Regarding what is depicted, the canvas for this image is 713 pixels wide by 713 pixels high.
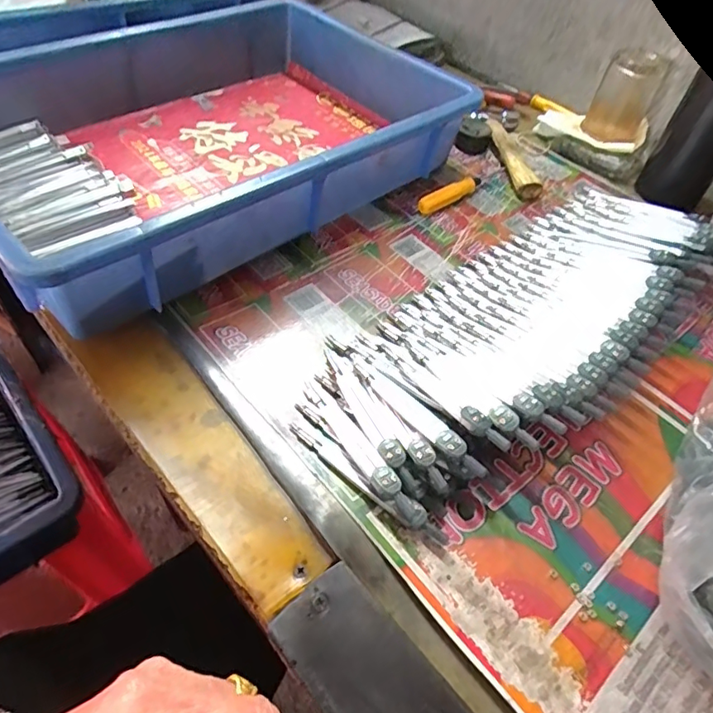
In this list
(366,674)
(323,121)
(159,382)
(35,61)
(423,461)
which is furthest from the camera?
(323,121)

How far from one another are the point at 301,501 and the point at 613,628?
0.579ft

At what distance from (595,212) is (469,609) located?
0.389 metres

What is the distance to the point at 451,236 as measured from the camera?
18.70 inches

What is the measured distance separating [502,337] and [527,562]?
0.148 m

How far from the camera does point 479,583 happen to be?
28.0 centimetres

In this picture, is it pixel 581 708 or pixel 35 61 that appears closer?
pixel 581 708

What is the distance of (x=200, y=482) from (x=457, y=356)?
0.179 m

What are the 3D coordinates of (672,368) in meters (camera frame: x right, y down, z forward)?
(0.241, 0.009, 0.403)

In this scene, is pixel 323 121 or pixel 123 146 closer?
pixel 123 146

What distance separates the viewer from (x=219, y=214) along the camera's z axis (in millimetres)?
345

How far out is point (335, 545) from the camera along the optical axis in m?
0.284

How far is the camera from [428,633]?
0.261 metres

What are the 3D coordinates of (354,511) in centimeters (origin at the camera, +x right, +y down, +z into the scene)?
(-0.1, 8.8, 29.7)

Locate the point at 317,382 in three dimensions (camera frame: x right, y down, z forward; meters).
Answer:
(-0.027, 0.018, 0.353)

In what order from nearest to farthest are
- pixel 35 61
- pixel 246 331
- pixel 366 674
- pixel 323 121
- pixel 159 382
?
pixel 366 674 → pixel 159 382 → pixel 246 331 → pixel 35 61 → pixel 323 121

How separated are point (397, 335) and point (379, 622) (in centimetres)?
19.3

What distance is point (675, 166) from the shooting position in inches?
20.43

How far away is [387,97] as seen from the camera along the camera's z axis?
0.574m

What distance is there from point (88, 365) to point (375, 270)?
228 mm

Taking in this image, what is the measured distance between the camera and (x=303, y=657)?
0.244 m

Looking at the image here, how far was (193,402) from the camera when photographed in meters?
0.333

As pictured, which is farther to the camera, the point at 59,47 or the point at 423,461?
the point at 59,47
